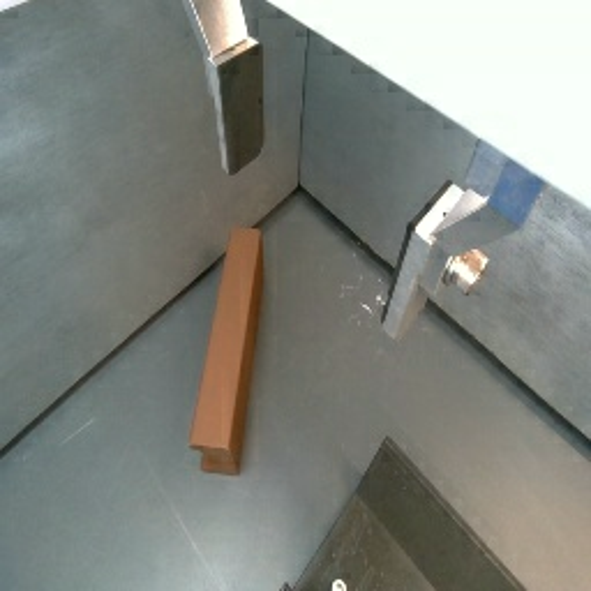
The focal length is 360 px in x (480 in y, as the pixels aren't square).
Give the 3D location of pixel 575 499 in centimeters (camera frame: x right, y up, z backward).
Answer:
(21.2, -11.2, -26.5)

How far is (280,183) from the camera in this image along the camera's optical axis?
0.395 meters

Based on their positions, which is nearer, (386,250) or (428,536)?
(428,536)

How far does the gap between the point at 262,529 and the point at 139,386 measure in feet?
0.453

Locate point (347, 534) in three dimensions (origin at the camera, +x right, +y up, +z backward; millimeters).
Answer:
(41, -124, -251)

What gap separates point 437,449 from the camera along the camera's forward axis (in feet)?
0.929

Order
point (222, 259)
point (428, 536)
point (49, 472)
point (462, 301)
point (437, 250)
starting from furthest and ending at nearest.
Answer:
point (222, 259) > point (462, 301) > point (49, 472) > point (428, 536) > point (437, 250)

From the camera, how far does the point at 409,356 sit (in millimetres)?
320

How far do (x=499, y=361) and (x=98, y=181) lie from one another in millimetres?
367

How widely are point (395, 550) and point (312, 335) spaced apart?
144 millimetres

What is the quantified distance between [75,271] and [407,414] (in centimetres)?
28.9

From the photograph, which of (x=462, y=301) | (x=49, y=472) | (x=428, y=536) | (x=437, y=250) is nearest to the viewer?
(x=437, y=250)

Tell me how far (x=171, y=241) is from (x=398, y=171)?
222 millimetres

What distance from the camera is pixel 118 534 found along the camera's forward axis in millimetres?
258

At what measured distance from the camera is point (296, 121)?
40.1cm

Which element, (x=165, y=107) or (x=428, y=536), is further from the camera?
(x=165, y=107)

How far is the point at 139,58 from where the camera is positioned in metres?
0.316

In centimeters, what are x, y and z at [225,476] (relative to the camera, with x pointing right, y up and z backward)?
(-4.9, -10.3, -27.6)

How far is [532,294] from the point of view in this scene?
294 mm

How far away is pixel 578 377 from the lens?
27.9 centimetres

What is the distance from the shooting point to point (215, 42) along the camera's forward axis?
0.443 ft

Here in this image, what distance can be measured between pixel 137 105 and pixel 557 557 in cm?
41.9
